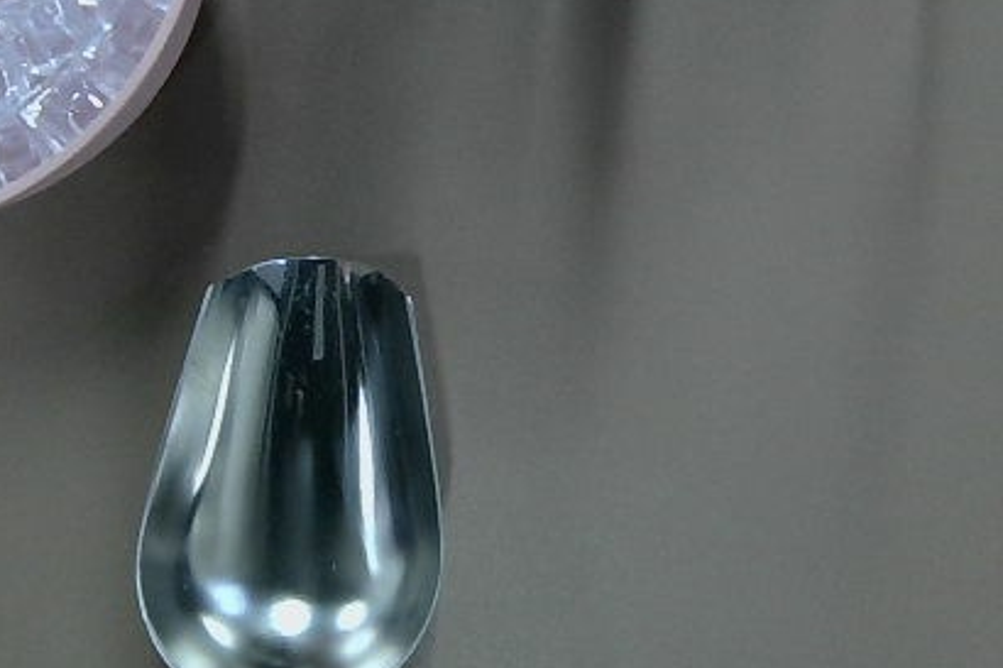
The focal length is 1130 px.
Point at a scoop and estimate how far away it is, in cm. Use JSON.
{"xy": [292, 519], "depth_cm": 36.9}
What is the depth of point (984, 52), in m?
0.398
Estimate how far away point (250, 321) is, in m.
0.378
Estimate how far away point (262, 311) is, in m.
0.380
